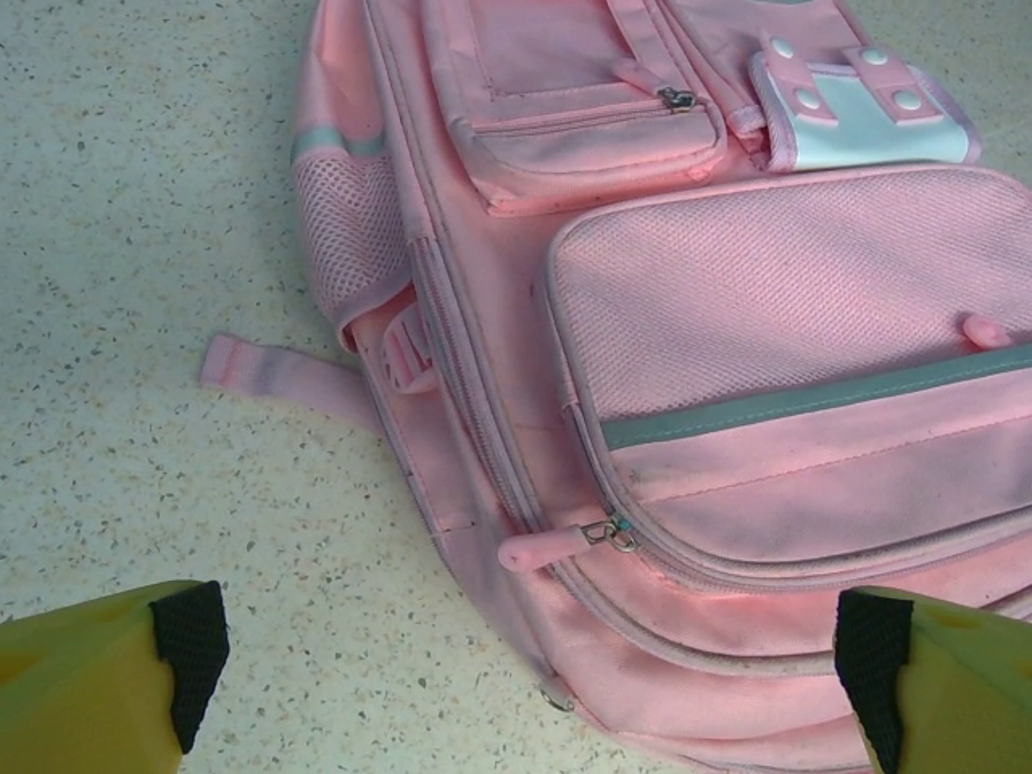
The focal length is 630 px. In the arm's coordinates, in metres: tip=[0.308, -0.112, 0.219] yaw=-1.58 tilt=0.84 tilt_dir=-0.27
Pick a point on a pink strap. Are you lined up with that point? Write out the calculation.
Pink strap: at (237, 366)
Spot straight below the gripper: (400, 606)
Error right in the picture ~ -0.083 m
Error up in the picture ~ 0.106 m
Picture right, in the arm's axes = (cos(yaw), sin(yaw)) = (cos(-1.58), sin(-1.58)) = (-0.009, -1.000)
Picture up, in the arm's axes = (-sin(yaw), cos(yaw)) = (1.000, -0.009)
Move = error right * picture right + error up * picture up = -0.083 * (-0.009, -1.000) + 0.106 * (1.000, -0.009) = (0.107, 0.082) m
Target = tip + move = (0.308, -0.112) + (0.107, 0.082) = (0.415, -0.030) m
Length of the move = sqrt(0.107**2 + 0.082**2) = 0.135 m
Lined up (within 0.02 m)? 0.135 >= 0.02, so no
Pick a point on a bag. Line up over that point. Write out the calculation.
Bag: at (671, 270)
Spot straight below the gripper: (400, 606)
Error right in the picture ~ 0.084 m
Error up in the picture ~ 0.121 m
Picture right, in the arm's axes = (cos(yaw), sin(yaw)) = (cos(-1.58), sin(-1.58)) = (-0.009, -1.000)
Picture up, in the arm's axes = (-sin(yaw), cos(yaw)) = (1.000, -0.009)
Move = error right * picture right + error up * picture up = 0.084 * (-0.009, -1.000) + 0.121 * (1.000, -0.009) = (0.120, -0.085) m
Target = tip + move = (0.308, -0.112) + (0.120, -0.085) = (0.428, -0.197) m
Length of the move = sqrt(0.120**2 + (-0.085)**2) = 0.147 m
Lined up before moving (within 0.02 m)? 0.147 >= 0.02, so no
